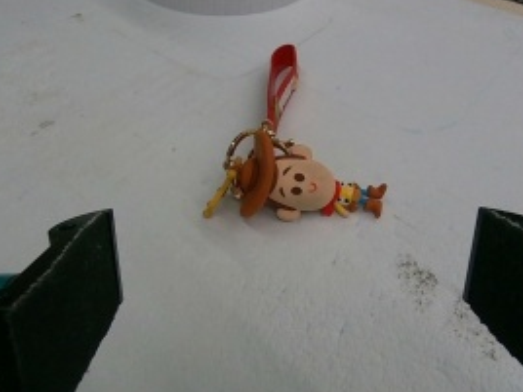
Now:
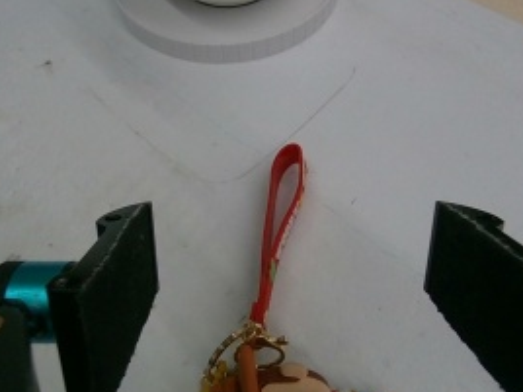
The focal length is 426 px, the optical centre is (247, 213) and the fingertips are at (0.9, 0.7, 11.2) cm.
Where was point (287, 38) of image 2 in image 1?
out of view
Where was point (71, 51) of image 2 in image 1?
[98, 9]
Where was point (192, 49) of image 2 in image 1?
[200, 2]
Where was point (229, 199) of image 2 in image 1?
[235, 87]
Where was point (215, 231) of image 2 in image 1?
[225, 104]
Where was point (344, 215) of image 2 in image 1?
[331, 96]
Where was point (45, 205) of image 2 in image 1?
[77, 92]
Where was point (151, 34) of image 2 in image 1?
out of view
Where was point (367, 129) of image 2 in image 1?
[345, 49]
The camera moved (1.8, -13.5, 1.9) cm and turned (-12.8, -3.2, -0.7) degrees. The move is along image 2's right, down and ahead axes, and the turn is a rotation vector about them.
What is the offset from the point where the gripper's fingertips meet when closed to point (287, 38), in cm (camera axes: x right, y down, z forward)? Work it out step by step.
Same point in image 1: out of view, so can't triangulate
Depth by eye ≈ 28.2 cm
Right of the camera = (x - centre x) · depth / focal length = (287 - 247) · 28.2 / 426 = 2.6 cm
Down from the camera = (y - centre y) · depth / focal length = (38 - 213) · 28.2 / 426 = -11.6 cm
Offset = (right, down, depth) - fingertips = (2.6, -11.6, 28.2) - (0.9, 0.7, 11.2) = (1.7, -12.3, 17.0) cm
Would closing now pinch that exact spot? no
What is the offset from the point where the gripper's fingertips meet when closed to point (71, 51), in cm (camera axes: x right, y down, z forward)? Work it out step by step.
Same point in image 1: (98, 9)
Lens distortion: small
Without the rotation = (98, 9) rotated by (12.8, 3.2, 0.7) degrees = (108, -121)
Disparity in y = -121 - 51 = -172 px
Pixels from centre = -121 - 213 = -334 px
Depth = (focal length · move down - pixels from centre · move ahead) / disparity = (426 · (-13.5) - (-334) · 1.9) / (-172) = (-5751 - (-634.6)) / (-172) = -5116.4 / (-172) = 29.7 cm
Right of the camera ≈ -12.4 cm
Down from the camera ≈ -11.5 cm
Offset = (right, down, depth) - fingertips = (-12.4, -11.5, 29.7) - (0.9, 0.7, 11.2) = (-13.3, -12.2, 18.5) cm
Would closing now pinch that exact spot? no
